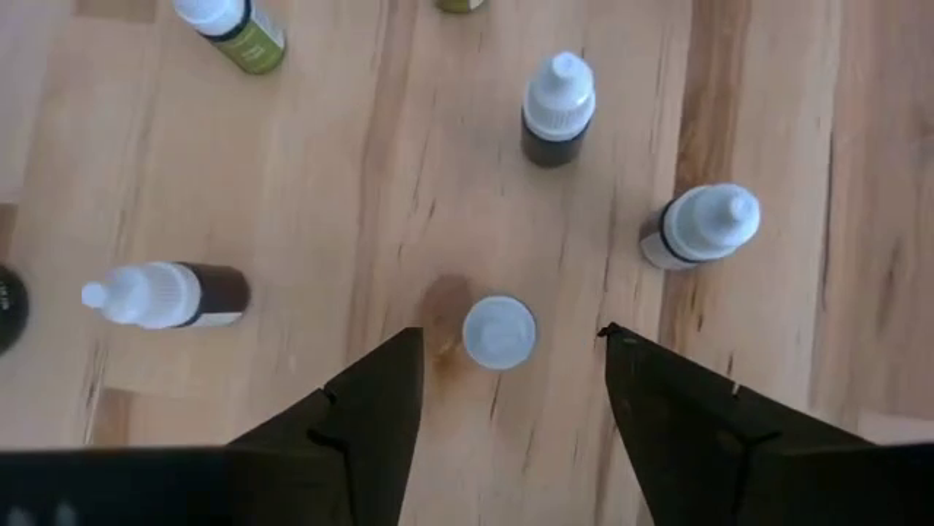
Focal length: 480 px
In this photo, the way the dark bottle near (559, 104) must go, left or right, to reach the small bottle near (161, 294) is left.
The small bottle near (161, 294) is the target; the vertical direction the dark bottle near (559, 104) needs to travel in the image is down.
